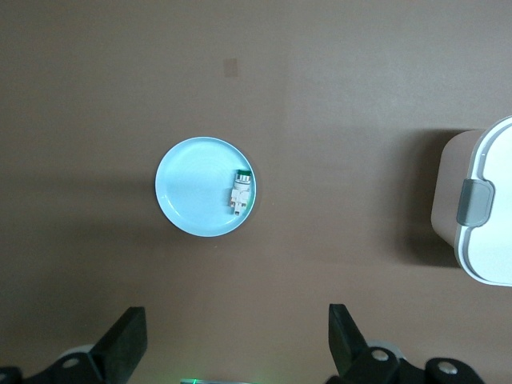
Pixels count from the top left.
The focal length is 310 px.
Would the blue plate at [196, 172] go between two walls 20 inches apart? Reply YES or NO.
YES
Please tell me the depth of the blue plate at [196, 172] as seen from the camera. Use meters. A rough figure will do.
0.58 meters
